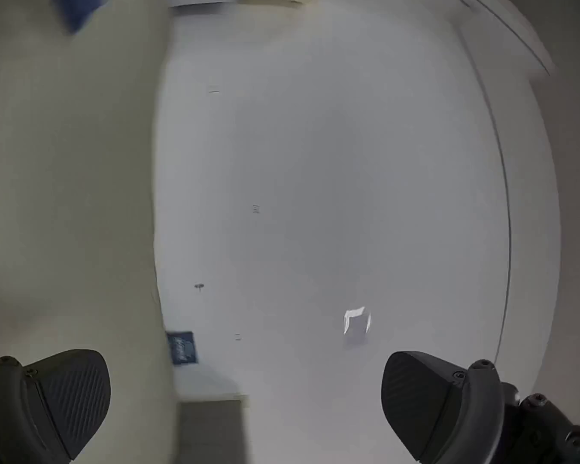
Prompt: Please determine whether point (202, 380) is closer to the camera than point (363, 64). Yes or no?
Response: Yes.

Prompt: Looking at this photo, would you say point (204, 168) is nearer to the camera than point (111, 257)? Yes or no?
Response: No.

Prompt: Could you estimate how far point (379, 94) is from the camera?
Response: 1335 millimetres.

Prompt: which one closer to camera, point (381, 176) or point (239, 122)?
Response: Point (239, 122) is the nearer one.

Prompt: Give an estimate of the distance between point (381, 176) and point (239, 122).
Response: Roughly 814 millimetres in a straight line.

